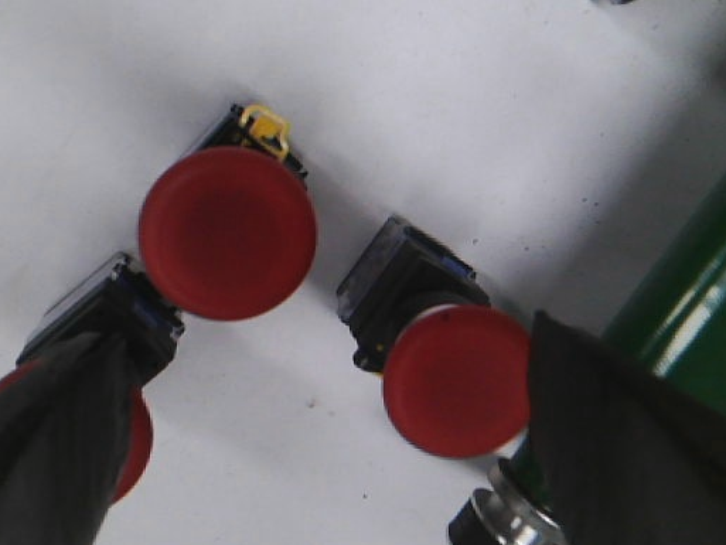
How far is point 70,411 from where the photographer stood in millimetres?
91

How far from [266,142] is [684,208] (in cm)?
15.3

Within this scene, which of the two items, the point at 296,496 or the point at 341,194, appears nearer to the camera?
the point at 341,194

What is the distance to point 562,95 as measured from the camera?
0.749 feet

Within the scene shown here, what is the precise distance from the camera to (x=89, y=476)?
97mm

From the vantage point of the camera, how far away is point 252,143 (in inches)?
7.09

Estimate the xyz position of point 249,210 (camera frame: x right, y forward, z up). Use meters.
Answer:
(-0.024, 0.146, 0.013)

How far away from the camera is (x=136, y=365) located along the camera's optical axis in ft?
0.627

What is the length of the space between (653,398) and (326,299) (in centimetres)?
15.6

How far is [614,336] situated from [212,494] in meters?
0.149

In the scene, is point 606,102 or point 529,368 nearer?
point 529,368

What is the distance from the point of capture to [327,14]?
207 mm

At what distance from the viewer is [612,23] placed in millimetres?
224

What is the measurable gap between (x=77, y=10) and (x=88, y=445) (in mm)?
146

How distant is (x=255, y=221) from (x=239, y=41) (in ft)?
0.274

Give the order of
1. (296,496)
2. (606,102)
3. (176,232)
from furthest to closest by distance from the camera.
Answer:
(296,496) → (606,102) → (176,232)

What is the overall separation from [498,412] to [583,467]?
7.1 centimetres

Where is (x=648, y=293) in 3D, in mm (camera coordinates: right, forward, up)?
(75, 188, -5)

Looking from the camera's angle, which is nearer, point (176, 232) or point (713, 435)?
point (713, 435)

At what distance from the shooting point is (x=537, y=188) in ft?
0.778

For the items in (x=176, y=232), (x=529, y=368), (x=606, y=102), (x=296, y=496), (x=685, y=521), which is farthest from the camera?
(x=296, y=496)

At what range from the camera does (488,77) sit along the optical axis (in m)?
0.222

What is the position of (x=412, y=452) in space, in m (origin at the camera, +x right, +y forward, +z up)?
(0.018, 0.262, -0.065)
